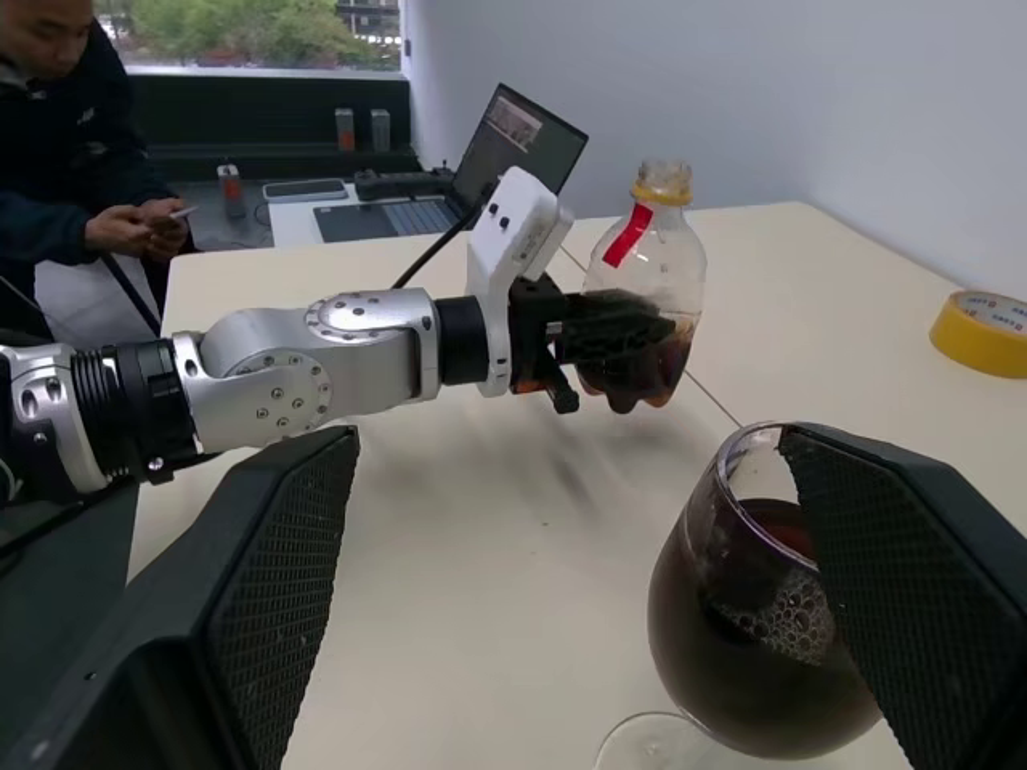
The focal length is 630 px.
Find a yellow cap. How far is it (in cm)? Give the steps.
Location: (665, 180)
Opposite edges: (634, 183), (690, 183)
Apparent span = 690 - 634 = 56 px
Actual span ≈ 3.0 cm
Depth = focal length * actual span / apparent span = 630 * 3.0 / 56 = 33.8 cm
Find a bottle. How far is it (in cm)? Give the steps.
Location: (647, 265)
Opposite edges: (635, 404), (654, 161)
Apparent span = sqrt((654 - 635)^2 + (404 - 161)^2) = 244 px
Actual span ≈ 14.1 cm
Depth = focal length * actual span / apparent span = 630 * 14.1 / 244 = 36.4 cm
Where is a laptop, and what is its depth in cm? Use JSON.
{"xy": [522, 135], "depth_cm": 93.2}
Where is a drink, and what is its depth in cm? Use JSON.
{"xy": [750, 653], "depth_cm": 16.9}
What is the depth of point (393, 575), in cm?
33.0
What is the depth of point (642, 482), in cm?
39.7
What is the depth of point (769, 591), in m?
0.162
